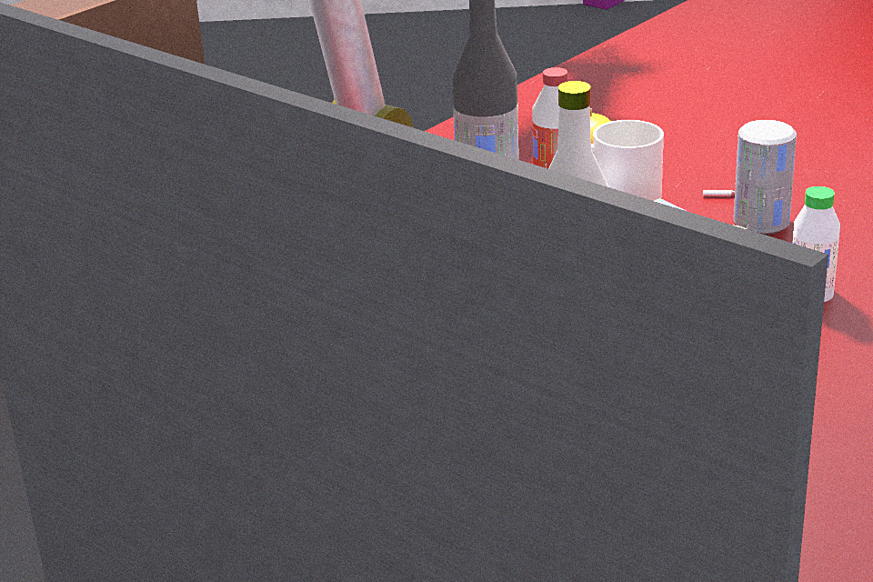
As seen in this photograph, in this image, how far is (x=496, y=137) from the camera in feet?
5.792

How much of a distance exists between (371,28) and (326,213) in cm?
367.7

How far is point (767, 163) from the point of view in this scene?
1736 millimetres

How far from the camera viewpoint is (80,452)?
5.324ft

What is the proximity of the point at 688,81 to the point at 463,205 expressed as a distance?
1221 mm

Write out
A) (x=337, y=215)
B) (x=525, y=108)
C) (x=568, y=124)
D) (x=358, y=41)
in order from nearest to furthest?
(x=337, y=215)
(x=568, y=124)
(x=358, y=41)
(x=525, y=108)

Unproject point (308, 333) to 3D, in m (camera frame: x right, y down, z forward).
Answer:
(-0.106, 0.035, 1.259)

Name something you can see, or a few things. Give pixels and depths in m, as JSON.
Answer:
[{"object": "mug", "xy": [630, 156], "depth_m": 1.807}]

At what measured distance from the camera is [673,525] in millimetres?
1062

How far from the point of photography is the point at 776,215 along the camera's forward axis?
1.770 m

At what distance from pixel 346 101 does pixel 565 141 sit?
43.5cm

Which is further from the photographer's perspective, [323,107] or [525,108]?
[525,108]

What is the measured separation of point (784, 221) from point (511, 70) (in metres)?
0.367

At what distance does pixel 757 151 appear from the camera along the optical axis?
173.3 cm

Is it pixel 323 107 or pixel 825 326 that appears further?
pixel 825 326

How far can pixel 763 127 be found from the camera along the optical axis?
1756 millimetres

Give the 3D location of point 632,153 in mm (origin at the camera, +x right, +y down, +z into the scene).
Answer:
(234, -164, 1804)

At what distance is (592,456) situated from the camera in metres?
1.089
